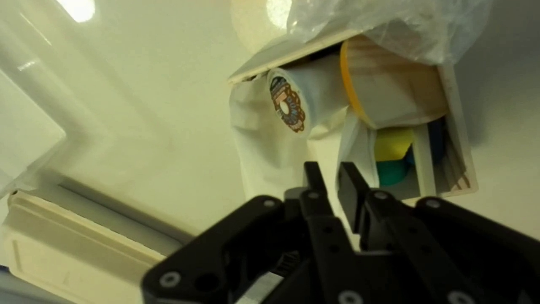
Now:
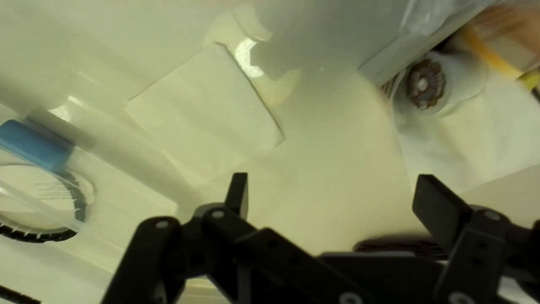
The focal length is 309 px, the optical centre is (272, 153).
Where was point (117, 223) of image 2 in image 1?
[11, 132]
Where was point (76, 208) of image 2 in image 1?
out of view
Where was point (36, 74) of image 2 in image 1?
out of view
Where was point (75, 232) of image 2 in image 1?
out of view
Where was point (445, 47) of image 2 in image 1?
[322, 64]
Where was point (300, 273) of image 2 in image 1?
on the gripper
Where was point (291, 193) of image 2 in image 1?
[176, 163]
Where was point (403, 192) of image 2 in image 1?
hidden
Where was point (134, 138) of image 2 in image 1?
[23, 52]
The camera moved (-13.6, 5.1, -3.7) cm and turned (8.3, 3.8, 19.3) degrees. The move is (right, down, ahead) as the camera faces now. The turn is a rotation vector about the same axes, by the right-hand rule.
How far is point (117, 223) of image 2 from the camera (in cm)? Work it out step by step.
In image 1: (11, 132)
Lens distortion: small
Without the rotation = (11, 132) rotated by (-8.3, -3.8, -19.3) degrees = (-16, 275)
Parallax in x = -16 - 117 = -133 px
Pixels from centre = -16 - 272 = -288 px
Depth = (focal length * move right - pixels from centre * move ahead) / parallax = (309 * (-13.6) - (-288) * (-3.7)) / (-133) = (-4202.4 - 1065.6) / (-133) = -5268 / (-133) = 39.6 cm
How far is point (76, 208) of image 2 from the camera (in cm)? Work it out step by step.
In image 1: out of view, so can't triangulate
Depth by eye ≈ 38.3 cm
